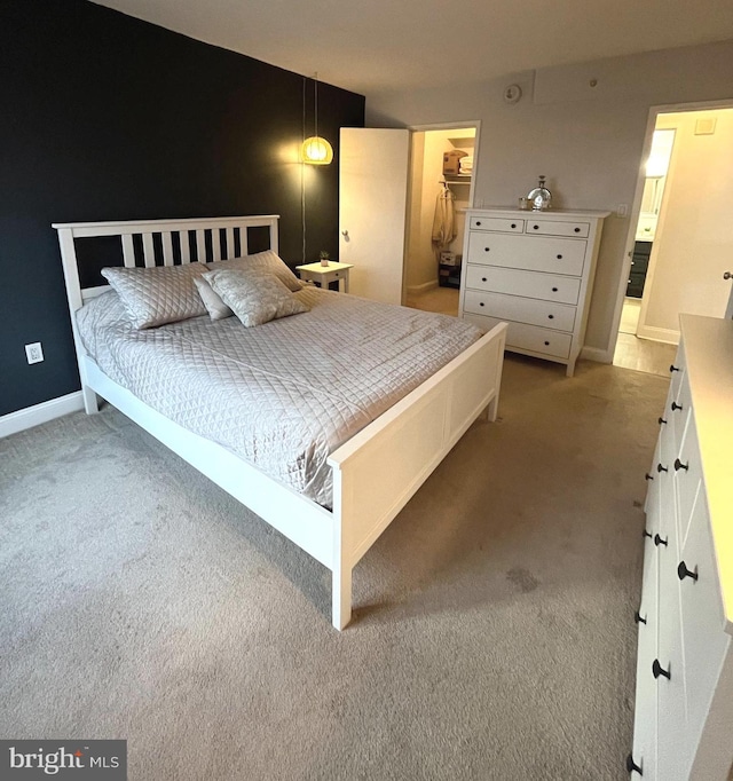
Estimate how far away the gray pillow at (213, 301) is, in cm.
294.9
